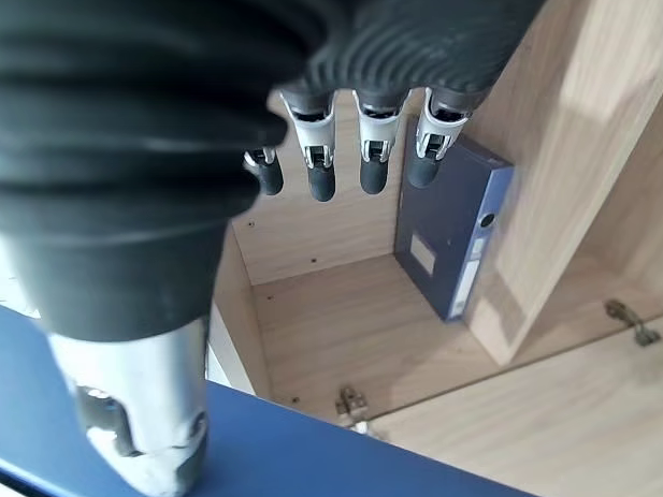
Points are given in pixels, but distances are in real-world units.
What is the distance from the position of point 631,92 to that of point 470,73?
1.220 ft

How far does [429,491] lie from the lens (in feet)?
0.41

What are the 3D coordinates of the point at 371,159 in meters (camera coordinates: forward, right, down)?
(0.182, 0.021, -0.046)

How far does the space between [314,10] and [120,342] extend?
0.07 meters

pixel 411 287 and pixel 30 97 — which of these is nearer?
pixel 30 97

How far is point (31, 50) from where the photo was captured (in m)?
0.04

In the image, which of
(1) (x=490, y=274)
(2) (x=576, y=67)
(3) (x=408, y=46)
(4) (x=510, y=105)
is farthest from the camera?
(1) (x=490, y=274)

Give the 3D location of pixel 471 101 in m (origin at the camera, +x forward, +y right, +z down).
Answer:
(0.124, 0.048, -0.051)

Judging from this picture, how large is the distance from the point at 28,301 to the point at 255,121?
0.05m

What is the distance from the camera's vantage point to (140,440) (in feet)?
0.27

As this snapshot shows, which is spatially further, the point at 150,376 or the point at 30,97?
the point at 150,376

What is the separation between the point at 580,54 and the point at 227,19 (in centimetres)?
45.7

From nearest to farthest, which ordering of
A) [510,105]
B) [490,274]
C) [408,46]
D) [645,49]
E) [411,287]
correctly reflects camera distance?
[408,46]
[645,49]
[510,105]
[490,274]
[411,287]

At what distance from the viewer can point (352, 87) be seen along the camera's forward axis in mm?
80

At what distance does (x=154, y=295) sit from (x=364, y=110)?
0.12m

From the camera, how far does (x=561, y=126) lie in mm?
409

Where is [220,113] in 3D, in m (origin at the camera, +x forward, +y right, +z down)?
(0.053, -0.017, -0.021)

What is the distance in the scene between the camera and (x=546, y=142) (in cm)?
43.0

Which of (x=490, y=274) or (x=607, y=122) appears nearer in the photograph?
(x=607, y=122)

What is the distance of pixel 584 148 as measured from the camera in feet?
1.29

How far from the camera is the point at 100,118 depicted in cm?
4.4

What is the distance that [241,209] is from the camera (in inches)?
2.57

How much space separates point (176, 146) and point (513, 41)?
2.84 inches
